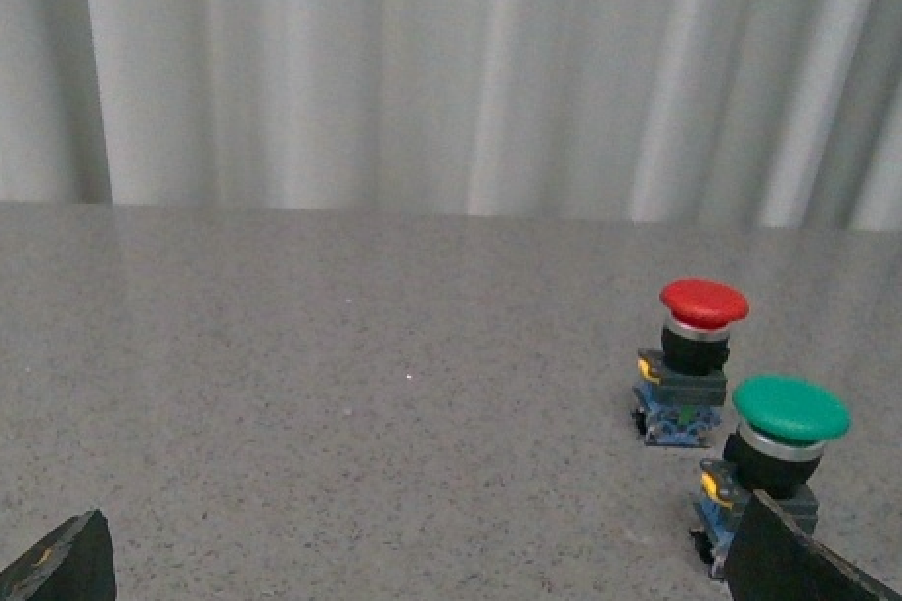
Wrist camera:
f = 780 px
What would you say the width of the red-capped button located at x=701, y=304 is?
That'd be about 0.036 metres.
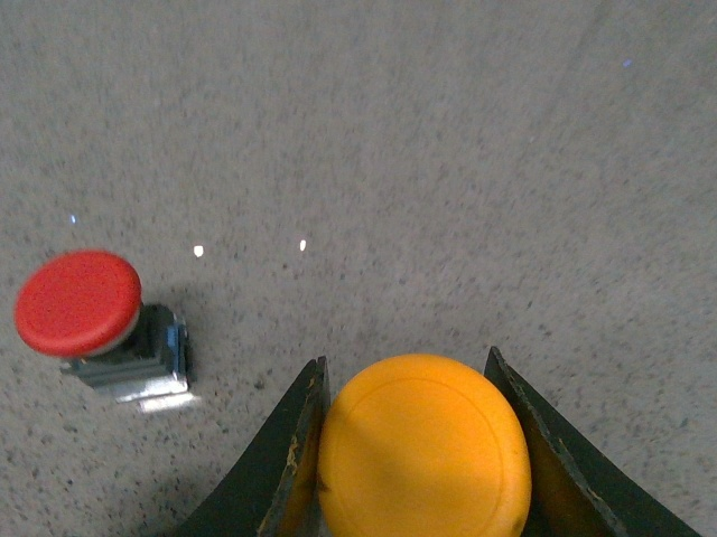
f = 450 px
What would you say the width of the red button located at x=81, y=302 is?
That'd be about 0.038 metres.
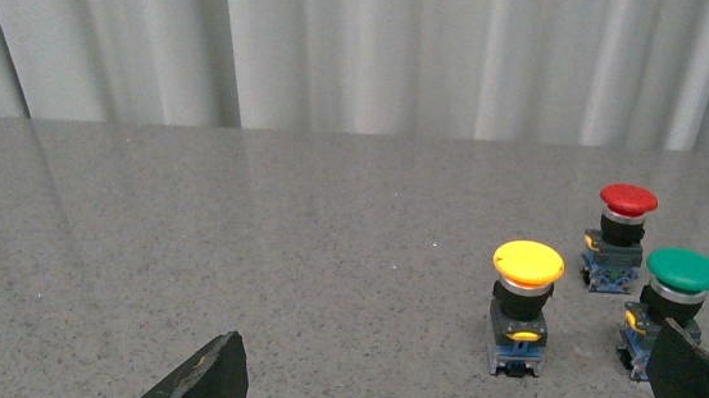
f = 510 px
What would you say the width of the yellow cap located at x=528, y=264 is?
That'd be about 0.038 metres.
